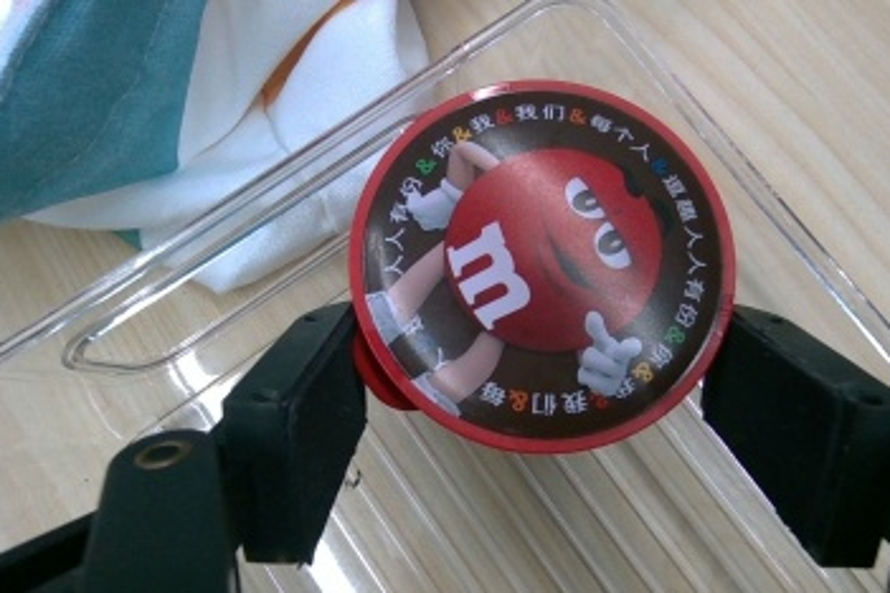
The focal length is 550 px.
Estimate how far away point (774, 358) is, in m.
0.077
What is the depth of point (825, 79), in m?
0.191
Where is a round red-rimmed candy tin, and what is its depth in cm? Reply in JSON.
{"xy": [543, 242], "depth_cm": 7.8}
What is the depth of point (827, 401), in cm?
6.8
